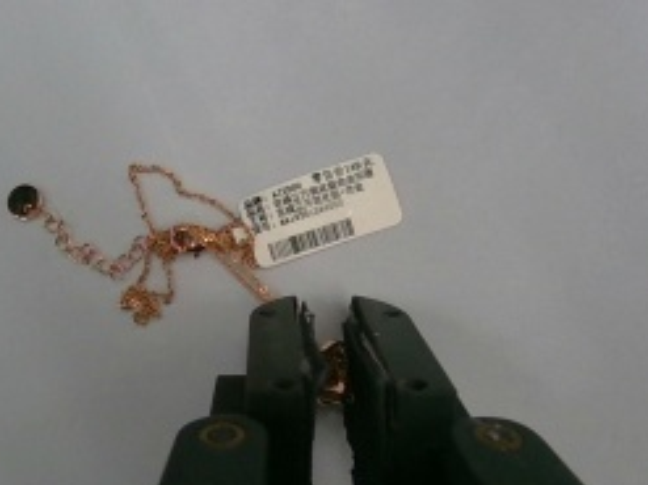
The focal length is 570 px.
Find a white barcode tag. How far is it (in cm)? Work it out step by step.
Position in the image: (324, 208)
Edge pixels: (252, 232), (392, 186)
Size in the image = √((392 - 252)² + (232 - 186)²) = 147 px
Actual size ≈ 2.9 cm
Depth = focal length · actual size / size in the image = 570 · 2.9 / 147 = 11.2 cm
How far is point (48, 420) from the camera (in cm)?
11.4
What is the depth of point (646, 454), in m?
0.110
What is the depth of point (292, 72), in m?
0.115
